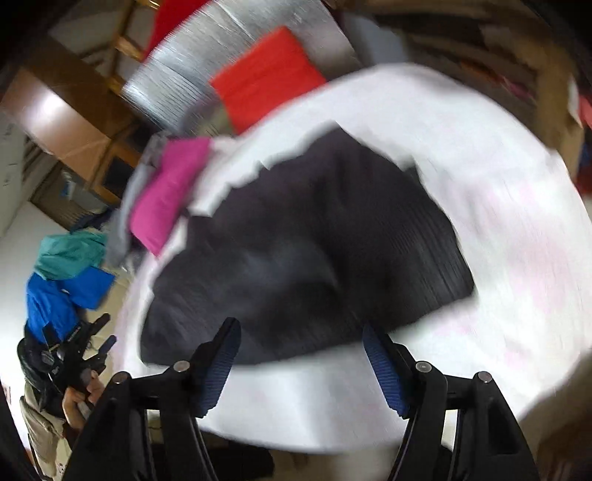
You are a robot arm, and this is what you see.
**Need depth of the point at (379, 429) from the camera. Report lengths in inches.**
roughly 5.9 inches

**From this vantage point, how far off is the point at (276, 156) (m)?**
roughly 0.451 meters

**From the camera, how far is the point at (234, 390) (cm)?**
roughly 25.6 centimeters

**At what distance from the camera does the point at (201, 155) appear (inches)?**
roughly 21.9 inches

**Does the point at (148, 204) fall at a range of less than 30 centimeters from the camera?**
no

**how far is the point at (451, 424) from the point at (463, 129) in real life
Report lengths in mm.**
roughly 374 millimeters

